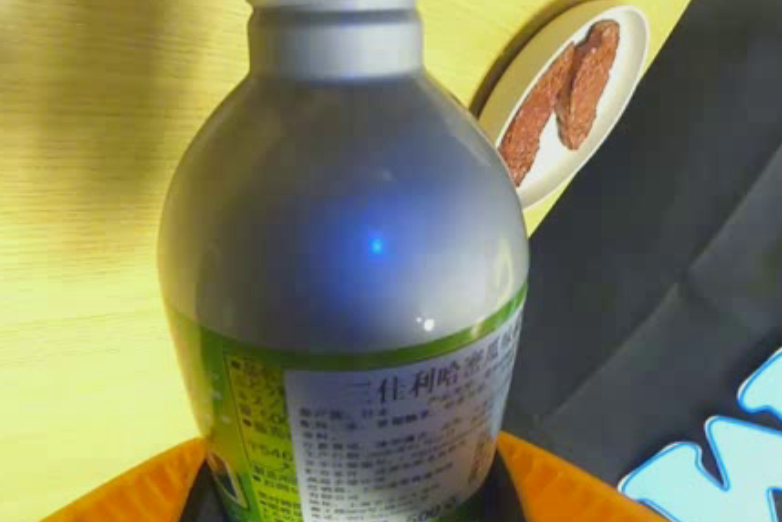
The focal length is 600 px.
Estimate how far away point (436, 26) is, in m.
0.31
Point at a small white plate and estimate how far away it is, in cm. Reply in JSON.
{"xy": [562, 159], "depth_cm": 49.3}
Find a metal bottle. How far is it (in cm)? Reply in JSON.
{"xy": [343, 219], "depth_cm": 7.7}
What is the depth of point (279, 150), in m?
0.08
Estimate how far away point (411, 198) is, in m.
0.08
